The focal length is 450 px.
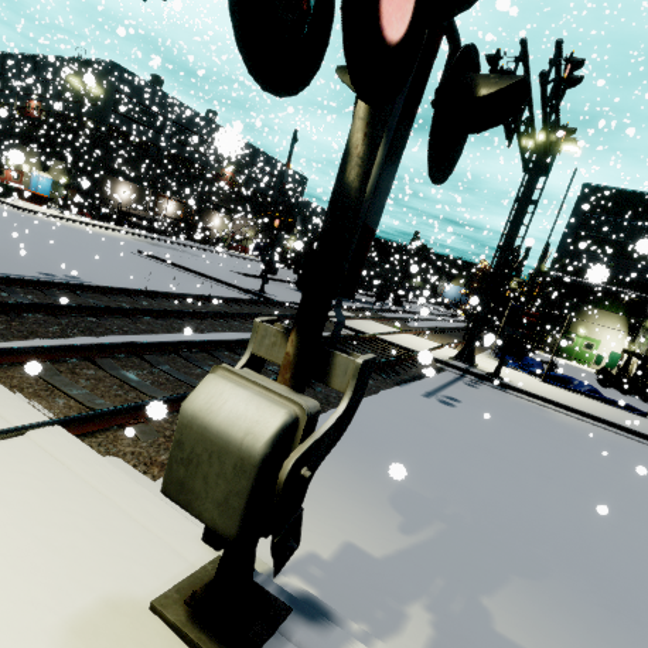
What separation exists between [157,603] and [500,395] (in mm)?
14756

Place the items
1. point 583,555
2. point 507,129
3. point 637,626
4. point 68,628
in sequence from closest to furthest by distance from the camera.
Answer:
point 68,628, point 637,626, point 583,555, point 507,129

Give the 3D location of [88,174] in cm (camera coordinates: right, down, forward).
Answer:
(-2437, -1525, 4570)

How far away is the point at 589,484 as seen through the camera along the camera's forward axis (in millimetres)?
9047

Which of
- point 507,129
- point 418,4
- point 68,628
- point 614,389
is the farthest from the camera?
point 614,389

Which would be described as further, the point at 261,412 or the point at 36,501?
the point at 36,501

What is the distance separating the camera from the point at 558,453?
1062cm

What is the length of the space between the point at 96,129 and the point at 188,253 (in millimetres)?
19949

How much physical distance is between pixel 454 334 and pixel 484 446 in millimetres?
23297

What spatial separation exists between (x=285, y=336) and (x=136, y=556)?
6.61 ft

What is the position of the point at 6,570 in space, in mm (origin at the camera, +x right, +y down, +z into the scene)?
(-2016, 1569, 2644)

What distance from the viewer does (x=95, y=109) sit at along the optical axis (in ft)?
149

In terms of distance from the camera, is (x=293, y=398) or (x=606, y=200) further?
(x=606, y=200)

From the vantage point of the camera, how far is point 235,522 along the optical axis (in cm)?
208

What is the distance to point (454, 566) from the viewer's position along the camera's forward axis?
4.79 meters

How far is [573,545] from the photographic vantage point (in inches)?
245

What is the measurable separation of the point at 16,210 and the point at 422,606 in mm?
35772

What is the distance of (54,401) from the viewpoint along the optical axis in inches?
212

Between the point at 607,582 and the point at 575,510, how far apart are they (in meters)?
2.10

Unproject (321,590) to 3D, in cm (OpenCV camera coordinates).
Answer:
(-3, 230, 379)

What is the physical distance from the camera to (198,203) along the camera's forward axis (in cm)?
5830

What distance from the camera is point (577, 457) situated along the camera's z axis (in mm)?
10775

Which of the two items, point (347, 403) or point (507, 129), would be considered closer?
point (347, 403)
